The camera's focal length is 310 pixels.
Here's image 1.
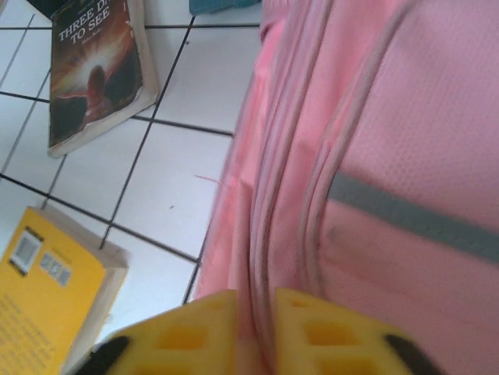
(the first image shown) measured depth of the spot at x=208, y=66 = 272mm
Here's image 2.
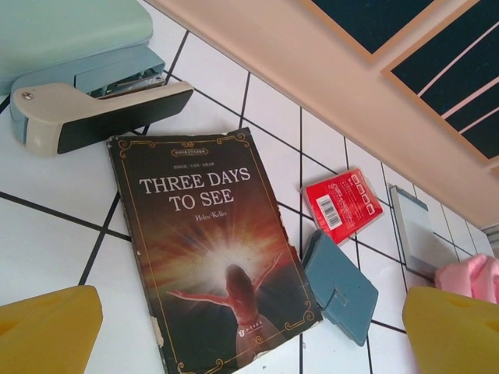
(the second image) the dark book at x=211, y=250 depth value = 264mm
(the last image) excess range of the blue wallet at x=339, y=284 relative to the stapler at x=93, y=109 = 101mm
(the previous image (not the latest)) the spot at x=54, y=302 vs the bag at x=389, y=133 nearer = The bag at x=389, y=133
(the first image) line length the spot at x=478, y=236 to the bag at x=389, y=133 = 44mm
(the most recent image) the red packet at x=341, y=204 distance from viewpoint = 410mm
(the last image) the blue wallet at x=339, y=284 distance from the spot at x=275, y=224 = 98mm
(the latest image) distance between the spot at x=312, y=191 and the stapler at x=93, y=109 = 262mm
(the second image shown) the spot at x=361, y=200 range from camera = 445mm
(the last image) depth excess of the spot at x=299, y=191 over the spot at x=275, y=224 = 77mm
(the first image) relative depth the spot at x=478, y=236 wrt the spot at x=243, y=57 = -161mm
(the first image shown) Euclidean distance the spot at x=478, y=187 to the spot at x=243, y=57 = 210mm
